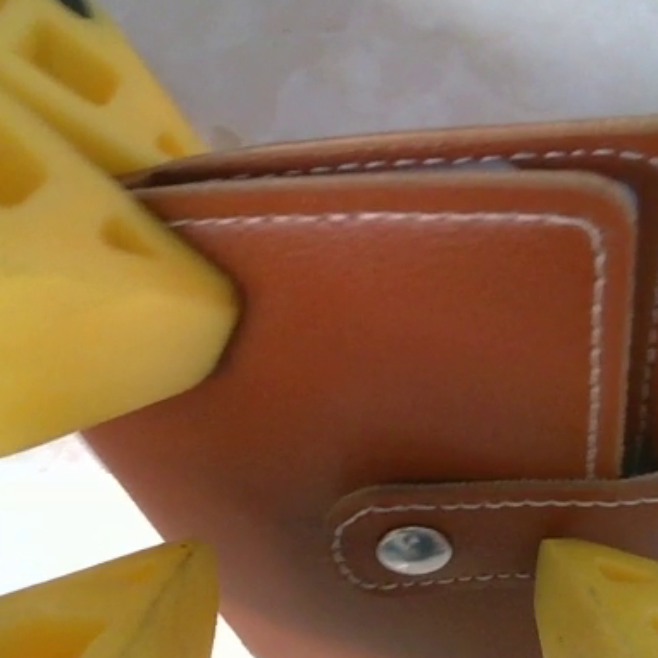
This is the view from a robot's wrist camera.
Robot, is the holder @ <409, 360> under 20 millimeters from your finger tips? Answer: No.
